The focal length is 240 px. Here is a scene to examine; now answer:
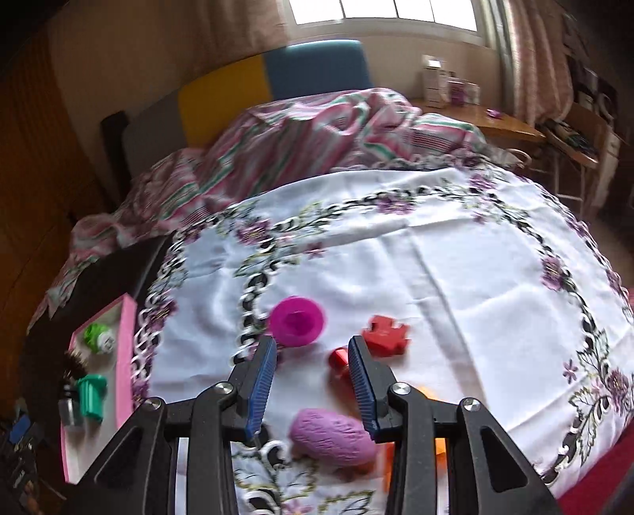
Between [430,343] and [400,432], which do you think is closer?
[400,432]

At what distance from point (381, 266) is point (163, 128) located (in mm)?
1048

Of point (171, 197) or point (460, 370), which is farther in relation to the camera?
point (171, 197)

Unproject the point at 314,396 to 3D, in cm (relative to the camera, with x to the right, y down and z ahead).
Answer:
(0.2, 11.2, 20.9)

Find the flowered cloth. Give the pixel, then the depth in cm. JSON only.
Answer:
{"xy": [436, 258], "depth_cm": 28.3}

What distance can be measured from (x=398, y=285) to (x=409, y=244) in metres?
0.07

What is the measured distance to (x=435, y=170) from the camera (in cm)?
41.3

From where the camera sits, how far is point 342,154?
18.95 inches

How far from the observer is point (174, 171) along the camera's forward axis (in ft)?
2.08

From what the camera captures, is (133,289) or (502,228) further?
(133,289)

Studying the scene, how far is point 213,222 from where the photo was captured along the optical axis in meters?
0.44

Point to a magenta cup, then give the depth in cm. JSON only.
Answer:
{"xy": [297, 321], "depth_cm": 23.8}

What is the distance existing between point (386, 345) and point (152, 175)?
0.95 metres

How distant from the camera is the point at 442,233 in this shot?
1.004 feet

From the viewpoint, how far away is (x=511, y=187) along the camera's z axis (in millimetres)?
344

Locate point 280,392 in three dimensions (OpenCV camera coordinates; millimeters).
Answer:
(-31, 113, 217)

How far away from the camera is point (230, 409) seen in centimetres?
6.9

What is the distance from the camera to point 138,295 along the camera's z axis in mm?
353

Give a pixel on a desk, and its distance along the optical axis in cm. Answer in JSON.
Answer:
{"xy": [494, 123], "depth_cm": 57.8}

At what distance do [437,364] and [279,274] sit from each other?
220mm
